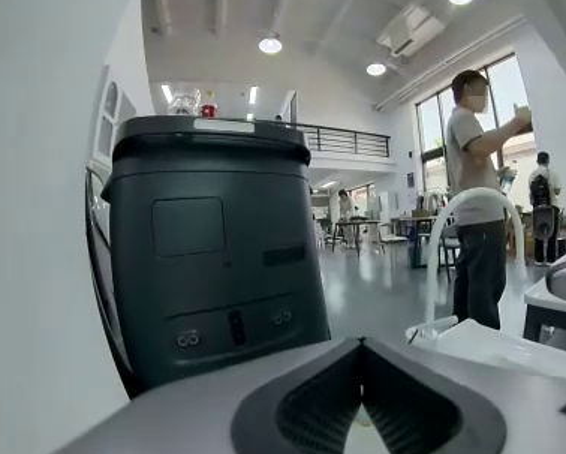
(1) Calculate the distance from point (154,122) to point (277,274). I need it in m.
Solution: 0.43
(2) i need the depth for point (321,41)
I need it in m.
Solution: 4.51
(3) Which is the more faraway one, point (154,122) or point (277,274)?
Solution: point (277,274)
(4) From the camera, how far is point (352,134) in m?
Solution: 5.71
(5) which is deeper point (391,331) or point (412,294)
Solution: point (412,294)
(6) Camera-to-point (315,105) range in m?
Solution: 5.47
